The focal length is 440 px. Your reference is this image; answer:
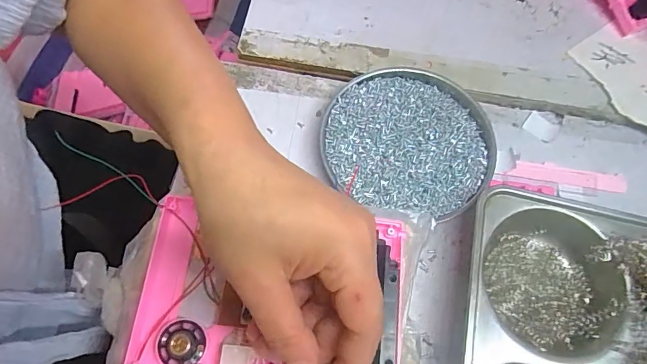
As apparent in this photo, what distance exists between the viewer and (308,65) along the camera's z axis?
0.387m

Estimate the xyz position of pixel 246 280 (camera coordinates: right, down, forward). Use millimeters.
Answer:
(-35, 45, 198)

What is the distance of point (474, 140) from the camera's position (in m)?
0.350

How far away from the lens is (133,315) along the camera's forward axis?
274mm

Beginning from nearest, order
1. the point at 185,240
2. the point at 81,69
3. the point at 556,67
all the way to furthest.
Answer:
1. the point at 185,240
2. the point at 556,67
3. the point at 81,69

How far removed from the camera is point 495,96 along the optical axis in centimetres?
38.1

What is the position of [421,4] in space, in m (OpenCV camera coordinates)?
(0.093, -0.168, 0.412)

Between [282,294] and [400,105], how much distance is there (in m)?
0.217

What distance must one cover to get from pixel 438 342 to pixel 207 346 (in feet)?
0.523

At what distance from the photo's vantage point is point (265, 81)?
1.278 ft

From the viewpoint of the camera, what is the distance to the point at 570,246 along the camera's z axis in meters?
0.322

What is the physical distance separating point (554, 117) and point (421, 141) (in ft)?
0.423

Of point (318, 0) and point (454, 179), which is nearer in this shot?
point (454, 179)

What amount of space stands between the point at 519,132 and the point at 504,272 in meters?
0.131

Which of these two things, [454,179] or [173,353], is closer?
[173,353]

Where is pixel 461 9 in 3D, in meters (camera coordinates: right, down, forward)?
(0.131, -0.164, 0.414)

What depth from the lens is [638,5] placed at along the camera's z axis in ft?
1.328

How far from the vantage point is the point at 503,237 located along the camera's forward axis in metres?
0.318

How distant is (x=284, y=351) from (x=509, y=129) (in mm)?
281

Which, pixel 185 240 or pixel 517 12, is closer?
pixel 185 240

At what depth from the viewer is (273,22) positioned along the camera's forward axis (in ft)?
1.305

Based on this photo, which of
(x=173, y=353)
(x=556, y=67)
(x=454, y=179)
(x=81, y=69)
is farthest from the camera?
(x=81, y=69)

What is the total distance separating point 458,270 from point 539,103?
0.168 metres
